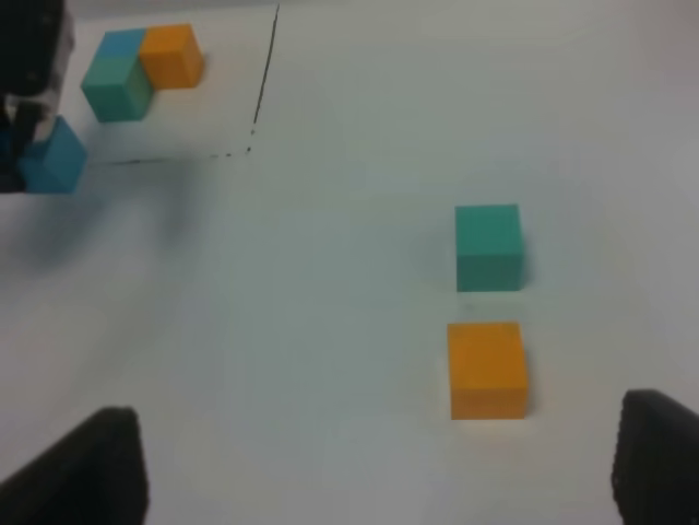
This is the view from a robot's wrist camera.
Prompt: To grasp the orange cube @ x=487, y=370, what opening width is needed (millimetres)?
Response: 40

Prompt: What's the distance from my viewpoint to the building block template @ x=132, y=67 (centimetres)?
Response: 53.3

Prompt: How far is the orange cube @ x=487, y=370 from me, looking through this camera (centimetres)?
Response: 34.8

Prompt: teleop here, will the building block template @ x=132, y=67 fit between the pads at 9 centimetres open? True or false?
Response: True

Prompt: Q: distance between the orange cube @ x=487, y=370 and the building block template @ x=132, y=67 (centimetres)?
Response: 37.3

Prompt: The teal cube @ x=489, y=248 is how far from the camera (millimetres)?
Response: 392

